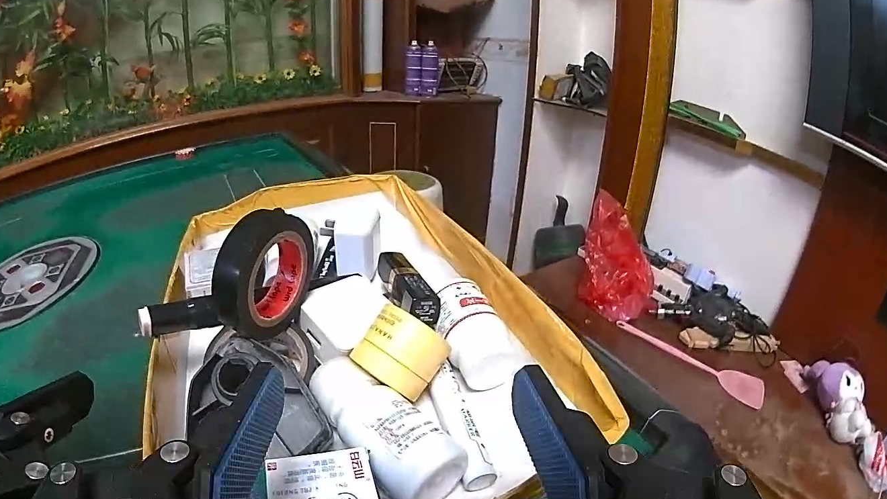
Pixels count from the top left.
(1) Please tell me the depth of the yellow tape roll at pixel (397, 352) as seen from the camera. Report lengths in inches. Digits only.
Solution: 7.4
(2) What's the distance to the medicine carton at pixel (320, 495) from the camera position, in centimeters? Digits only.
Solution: 12.8
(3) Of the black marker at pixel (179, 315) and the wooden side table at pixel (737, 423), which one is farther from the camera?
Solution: wooden side table
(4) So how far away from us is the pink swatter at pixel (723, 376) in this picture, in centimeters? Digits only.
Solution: 71.5
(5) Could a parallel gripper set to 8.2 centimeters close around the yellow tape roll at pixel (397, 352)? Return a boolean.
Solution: True
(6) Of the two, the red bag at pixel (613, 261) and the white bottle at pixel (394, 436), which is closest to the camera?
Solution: white bottle
